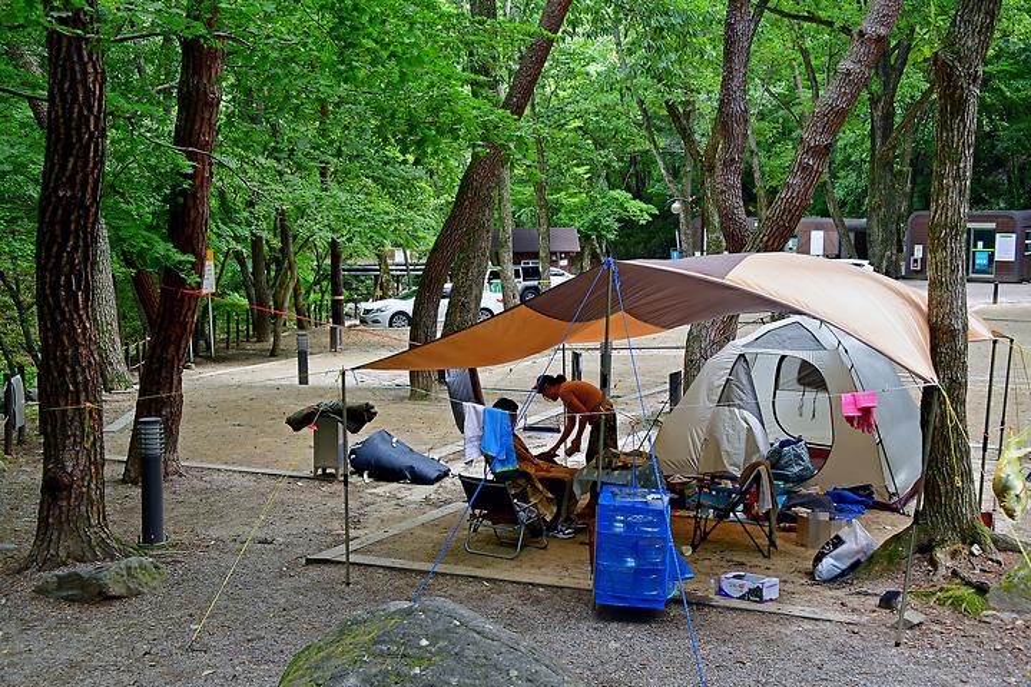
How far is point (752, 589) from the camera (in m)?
6.484
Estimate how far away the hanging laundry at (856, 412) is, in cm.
702.7
